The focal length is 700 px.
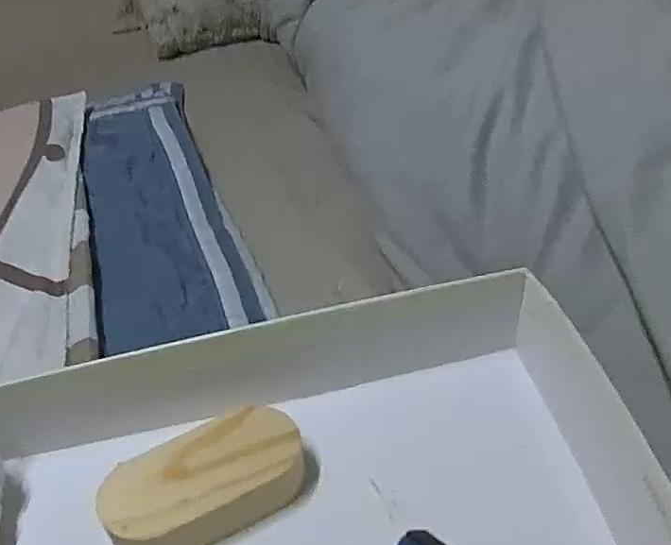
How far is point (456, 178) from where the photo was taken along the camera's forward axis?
0.378 metres

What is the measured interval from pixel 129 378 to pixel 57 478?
0.202 ft

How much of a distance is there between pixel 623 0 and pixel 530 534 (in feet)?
0.953

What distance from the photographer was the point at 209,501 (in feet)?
0.869

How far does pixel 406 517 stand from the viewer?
0.282 meters

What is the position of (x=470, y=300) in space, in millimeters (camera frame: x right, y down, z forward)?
(63, 12, 325)

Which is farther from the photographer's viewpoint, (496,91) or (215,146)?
(215,146)

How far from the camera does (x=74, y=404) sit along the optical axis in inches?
11.68

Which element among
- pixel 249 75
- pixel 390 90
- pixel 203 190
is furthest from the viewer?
pixel 249 75

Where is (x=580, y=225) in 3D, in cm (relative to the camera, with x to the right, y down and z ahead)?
(11.6, -2.4, 31.8)

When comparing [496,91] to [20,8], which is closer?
[496,91]

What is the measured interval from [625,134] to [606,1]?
0.113 metres

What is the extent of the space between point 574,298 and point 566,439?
2.49 inches

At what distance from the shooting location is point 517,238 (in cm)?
34.3

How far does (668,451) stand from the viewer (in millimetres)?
249

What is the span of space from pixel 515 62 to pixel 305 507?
0.883 feet

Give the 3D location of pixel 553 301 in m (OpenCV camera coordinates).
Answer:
(0.097, 0.011, 0.304)

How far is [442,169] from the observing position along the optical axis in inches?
15.19

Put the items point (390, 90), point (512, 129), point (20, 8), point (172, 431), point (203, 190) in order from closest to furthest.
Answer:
point (172, 431) → point (512, 129) → point (390, 90) → point (203, 190) → point (20, 8)

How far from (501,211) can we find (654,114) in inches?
3.73

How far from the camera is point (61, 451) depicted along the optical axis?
0.308 meters

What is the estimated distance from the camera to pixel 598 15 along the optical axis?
0.363 metres

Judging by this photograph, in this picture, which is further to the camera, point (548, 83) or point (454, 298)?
point (548, 83)
